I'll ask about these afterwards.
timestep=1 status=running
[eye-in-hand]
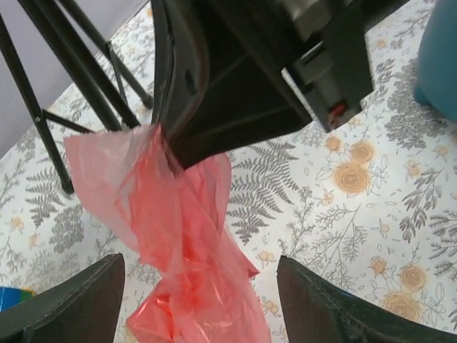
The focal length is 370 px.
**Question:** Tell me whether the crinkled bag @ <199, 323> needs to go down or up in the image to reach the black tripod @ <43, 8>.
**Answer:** Up.

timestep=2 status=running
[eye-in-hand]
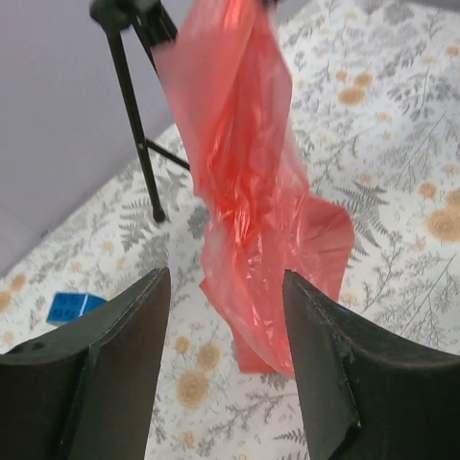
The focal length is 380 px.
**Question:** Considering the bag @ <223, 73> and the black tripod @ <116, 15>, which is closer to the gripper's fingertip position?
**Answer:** The bag.

